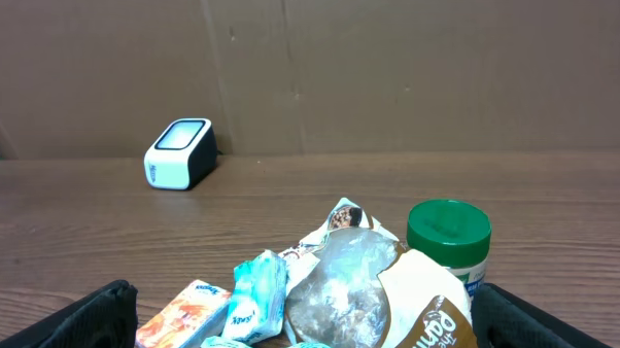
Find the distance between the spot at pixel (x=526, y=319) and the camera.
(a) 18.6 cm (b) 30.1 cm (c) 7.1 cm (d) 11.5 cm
c
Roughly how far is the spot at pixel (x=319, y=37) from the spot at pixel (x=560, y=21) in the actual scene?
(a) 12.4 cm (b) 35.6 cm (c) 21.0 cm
b
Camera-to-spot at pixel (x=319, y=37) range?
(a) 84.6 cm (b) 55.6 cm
b
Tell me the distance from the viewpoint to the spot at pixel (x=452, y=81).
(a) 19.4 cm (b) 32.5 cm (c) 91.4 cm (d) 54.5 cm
d
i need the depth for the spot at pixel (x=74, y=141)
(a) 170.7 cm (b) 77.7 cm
b
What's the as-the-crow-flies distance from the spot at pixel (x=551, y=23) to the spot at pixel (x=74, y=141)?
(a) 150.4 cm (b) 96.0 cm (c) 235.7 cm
b
